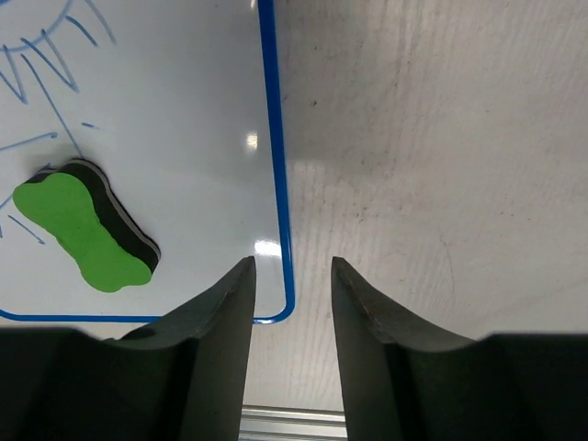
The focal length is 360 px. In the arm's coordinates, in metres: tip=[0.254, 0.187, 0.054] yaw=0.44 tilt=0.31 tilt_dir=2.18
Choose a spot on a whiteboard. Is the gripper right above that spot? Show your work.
Whiteboard: at (143, 87)
Spot straight below the gripper: (297, 212)
Gap right in the picture ≈ -0.065 m
Gap up in the picture ≈ 0.063 m
Picture right, in the arm's axes = (cos(yaw), sin(yaw)) = (cos(0.44), sin(0.44)) = (0.905, 0.426)
Picture up, in the arm's axes = (-sin(yaw), cos(yaw)) = (-0.426, 0.905)
Move = gap right × picture right + gap up × picture up = -0.065 × (0.905, 0.426) + 0.063 × (-0.426, 0.905) = (-0.086, 0.029) m
New position = tip + move = (0.254, 0.187) + (-0.086, 0.029) = (0.168, 0.216) m
Distance to move = √((-0.086)² + 0.029²) = 0.091 m
Lined up (within 0.02 m)? 0.091 ≥ 0.02, so no
